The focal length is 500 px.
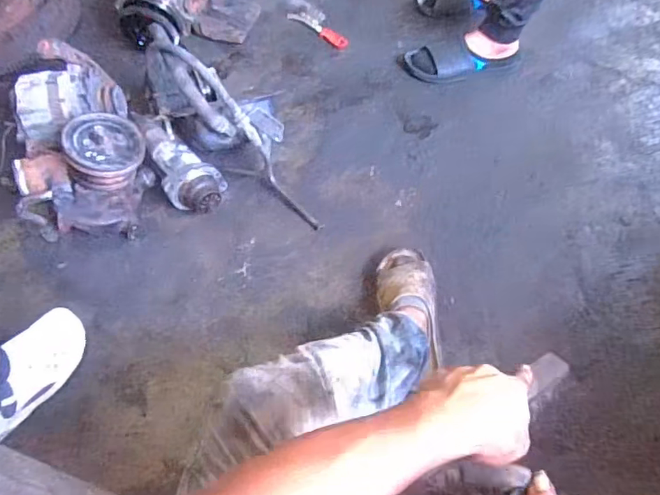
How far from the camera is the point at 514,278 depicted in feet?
3.45

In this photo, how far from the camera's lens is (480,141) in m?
1.21

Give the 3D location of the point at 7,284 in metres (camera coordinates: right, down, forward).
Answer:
(-0.678, 0.077, 1.002)

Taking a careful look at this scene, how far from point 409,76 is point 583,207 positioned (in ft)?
1.77

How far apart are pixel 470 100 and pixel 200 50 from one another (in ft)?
2.41

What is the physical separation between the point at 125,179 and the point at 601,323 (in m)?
0.97

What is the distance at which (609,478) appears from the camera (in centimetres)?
92.2

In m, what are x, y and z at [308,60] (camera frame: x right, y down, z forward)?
(-0.063, -0.521, 1.373)

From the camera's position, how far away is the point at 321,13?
1.45 m

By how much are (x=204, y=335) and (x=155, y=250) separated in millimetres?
235

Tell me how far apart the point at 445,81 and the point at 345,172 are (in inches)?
15.01

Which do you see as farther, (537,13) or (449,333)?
(537,13)

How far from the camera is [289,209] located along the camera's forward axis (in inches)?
43.37

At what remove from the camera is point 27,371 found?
83.1 centimetres

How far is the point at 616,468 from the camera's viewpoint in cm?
92.2

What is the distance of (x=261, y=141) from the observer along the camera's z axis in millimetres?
1042

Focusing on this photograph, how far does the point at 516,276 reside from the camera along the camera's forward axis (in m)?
1.05

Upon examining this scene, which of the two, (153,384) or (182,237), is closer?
(153,384)

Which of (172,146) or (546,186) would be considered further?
(546,186)

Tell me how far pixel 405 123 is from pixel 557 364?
0.82 metres

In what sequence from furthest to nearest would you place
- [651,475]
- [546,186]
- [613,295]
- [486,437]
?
1. [546,186]
2. [613,295]
3. [651,475]
4. [486,437]

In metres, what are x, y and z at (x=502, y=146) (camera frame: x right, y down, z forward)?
(0.405, -0.241, 1.201)

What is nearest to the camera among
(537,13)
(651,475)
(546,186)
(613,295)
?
(651,475)
